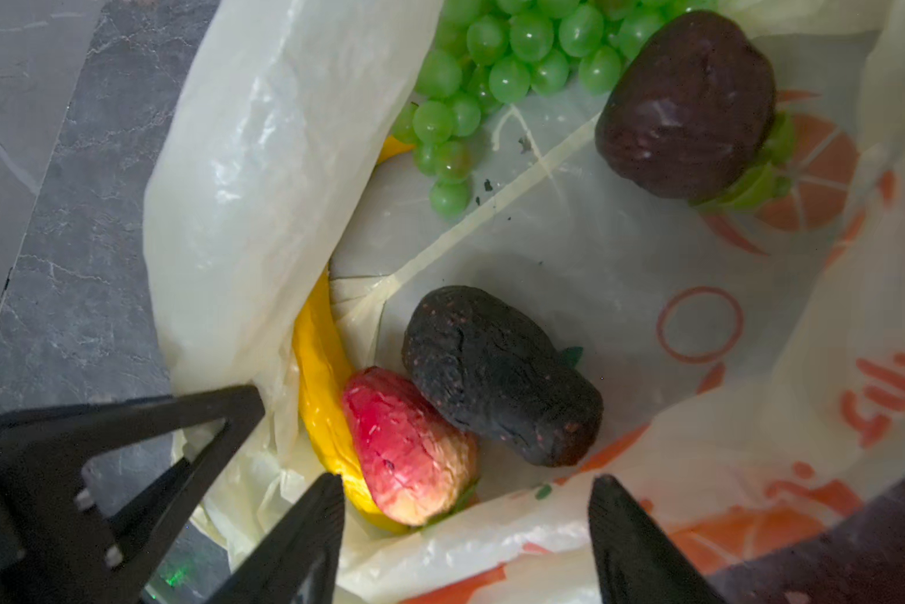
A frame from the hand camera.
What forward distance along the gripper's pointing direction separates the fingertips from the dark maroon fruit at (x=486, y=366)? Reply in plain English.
Around 0.06 metres to go.
